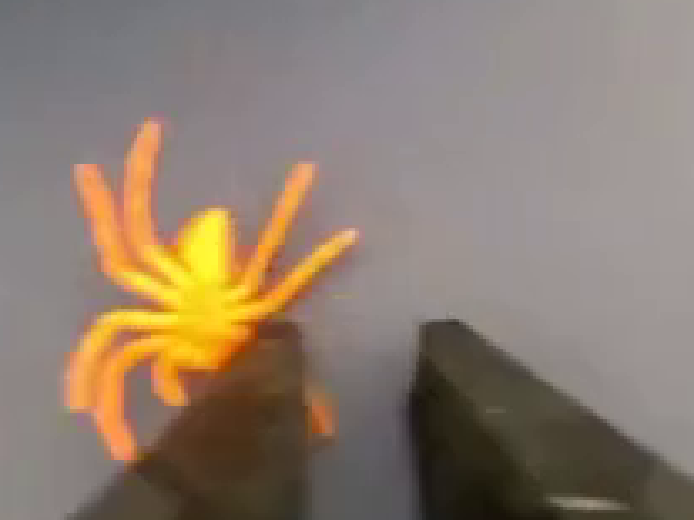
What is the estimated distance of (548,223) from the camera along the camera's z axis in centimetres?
11.6

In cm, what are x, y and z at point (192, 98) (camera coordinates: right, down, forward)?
(-1.8, -1.8, 12.1)

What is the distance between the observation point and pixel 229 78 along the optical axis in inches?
4.80

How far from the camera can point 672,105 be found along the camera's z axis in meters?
0.120

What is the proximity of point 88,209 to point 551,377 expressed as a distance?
52 mm

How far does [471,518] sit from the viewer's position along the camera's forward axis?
97 millimetres

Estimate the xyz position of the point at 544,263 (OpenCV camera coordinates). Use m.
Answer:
(0.020, 0.000, 0.115)

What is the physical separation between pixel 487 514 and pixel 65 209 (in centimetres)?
5.7

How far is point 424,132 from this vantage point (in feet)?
0.392

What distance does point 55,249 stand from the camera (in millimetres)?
117

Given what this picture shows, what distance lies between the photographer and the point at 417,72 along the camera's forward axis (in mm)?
121

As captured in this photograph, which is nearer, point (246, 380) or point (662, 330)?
point (246, 380)

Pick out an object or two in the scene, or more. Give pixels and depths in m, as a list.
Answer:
- orange spider [186,300]: 0.114 m

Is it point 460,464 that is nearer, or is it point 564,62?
point 460,464

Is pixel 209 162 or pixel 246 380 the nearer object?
pixel 246 380

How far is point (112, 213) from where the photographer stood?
0.385 ft

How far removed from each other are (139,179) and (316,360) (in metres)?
0.028
